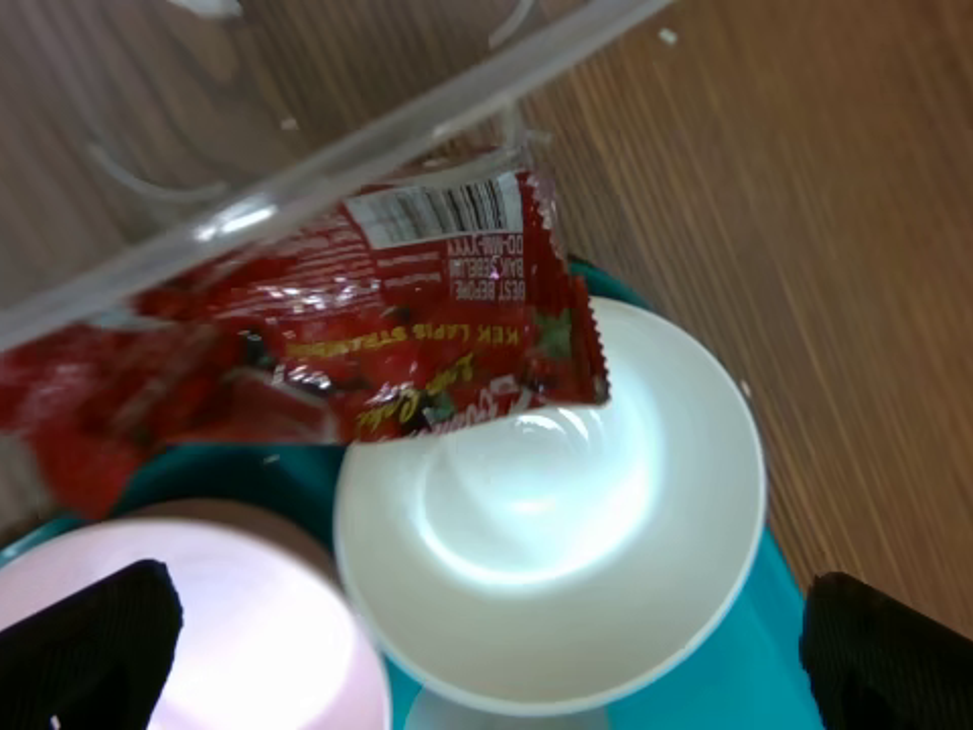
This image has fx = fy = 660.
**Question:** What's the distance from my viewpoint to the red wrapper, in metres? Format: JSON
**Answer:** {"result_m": 0.149}

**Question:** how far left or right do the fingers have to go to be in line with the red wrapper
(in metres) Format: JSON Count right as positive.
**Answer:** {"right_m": -0.022}

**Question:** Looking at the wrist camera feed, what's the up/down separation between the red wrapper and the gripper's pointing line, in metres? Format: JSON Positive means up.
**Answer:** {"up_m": 0.015}

